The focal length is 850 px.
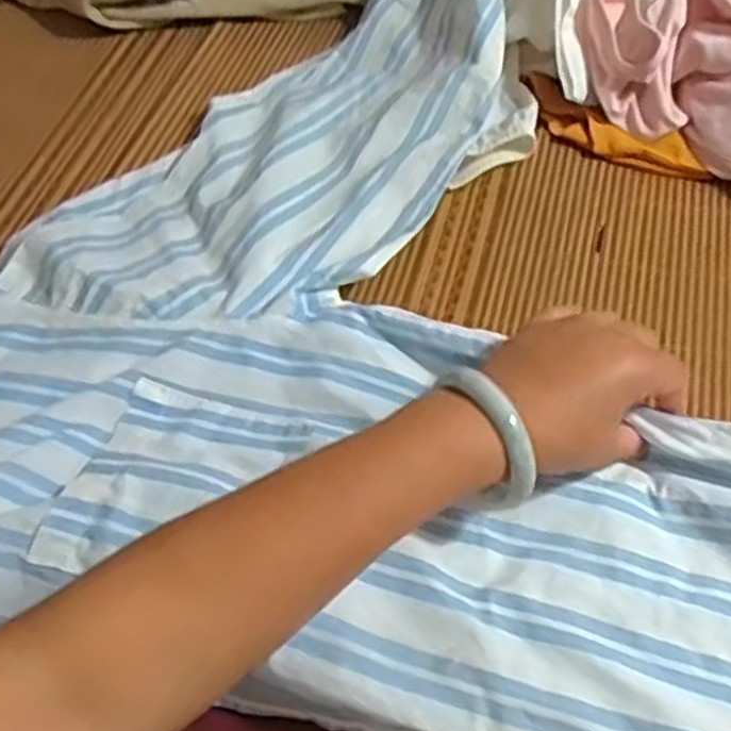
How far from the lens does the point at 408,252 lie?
0.611 metres

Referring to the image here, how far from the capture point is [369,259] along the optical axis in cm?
57.3

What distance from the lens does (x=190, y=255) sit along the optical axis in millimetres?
600

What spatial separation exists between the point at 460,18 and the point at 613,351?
378 millimetres

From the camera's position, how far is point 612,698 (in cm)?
39.3

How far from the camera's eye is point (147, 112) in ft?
2.358

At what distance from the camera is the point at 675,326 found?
0.568 metres

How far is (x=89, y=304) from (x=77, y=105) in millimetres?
253

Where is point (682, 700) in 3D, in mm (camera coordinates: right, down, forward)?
(150, 158, 389)

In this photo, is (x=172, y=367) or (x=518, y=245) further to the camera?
(x=518, y=245)

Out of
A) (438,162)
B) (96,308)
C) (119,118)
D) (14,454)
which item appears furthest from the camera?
(119,118)

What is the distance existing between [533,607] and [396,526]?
9.3 cm

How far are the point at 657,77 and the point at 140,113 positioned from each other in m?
0.413

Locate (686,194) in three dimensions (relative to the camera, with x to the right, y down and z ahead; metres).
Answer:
(0.244, -0.129, 0.632)

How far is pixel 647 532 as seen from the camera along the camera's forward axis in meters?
0.442

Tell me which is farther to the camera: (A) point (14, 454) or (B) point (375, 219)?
(B) point (375, 219)

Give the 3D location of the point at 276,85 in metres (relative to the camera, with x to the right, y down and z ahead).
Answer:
(-0.073, -0.236, 0.731)

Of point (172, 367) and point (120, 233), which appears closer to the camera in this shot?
point (172, 367)

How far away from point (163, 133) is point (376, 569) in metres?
0.435

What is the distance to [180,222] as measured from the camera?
630mm

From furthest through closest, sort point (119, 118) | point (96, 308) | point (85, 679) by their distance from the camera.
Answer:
point (119, 118)
point (96, 308)
point (85, 679)

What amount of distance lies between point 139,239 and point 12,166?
0.168 m

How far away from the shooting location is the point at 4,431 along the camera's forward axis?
0.504m
